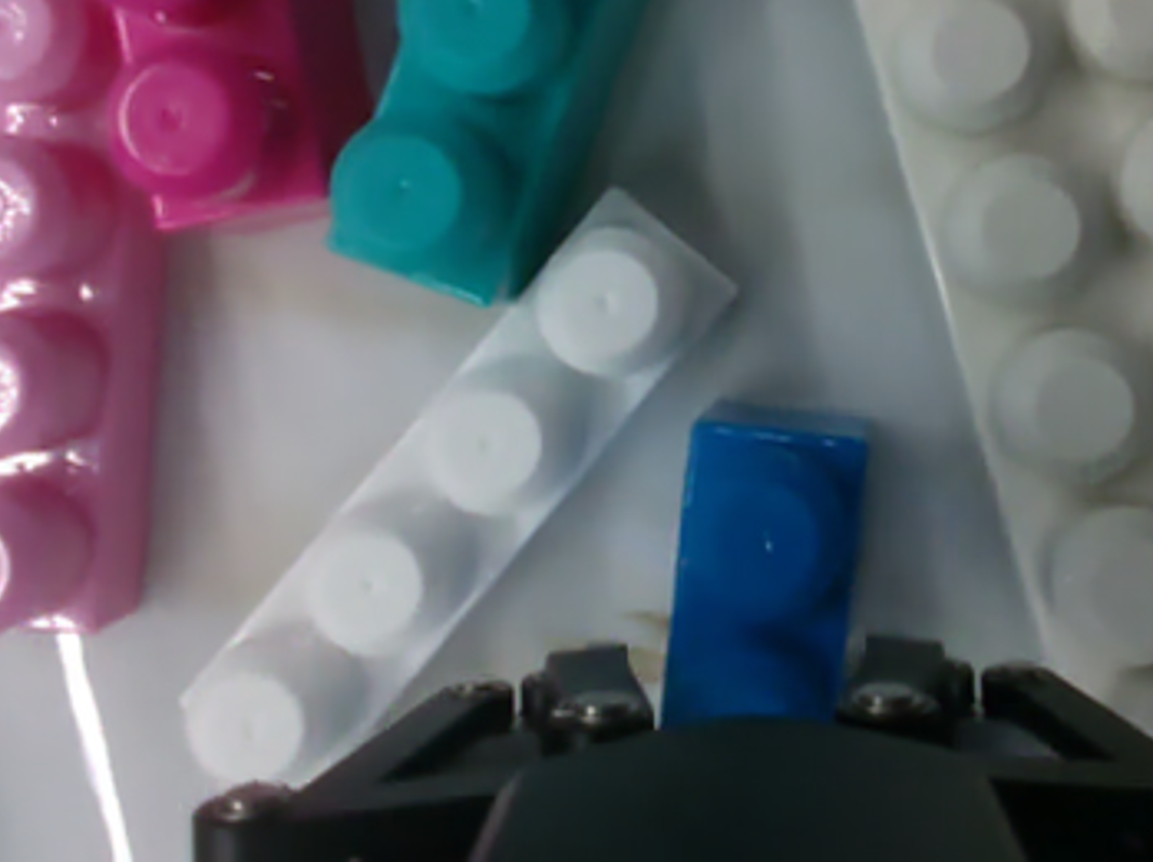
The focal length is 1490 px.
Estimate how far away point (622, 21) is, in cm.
27.9
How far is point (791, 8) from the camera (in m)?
0.296
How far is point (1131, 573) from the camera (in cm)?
25.5
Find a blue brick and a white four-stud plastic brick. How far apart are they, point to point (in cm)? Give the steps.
Blue brick: at (771, 526), depth: about 24.0 cm
White four-stud plastic brick: at (285, 701), depth: about 26.3 cm
Difference across the image: about 9.2 cm
Depth difference = 26.3 - 24.0 = 2.3 cm
Distance = sqrt(difference across the image^2 + depth difference^2) = sqrt(9.2^2 + 2.3^2) = 9.5 cm
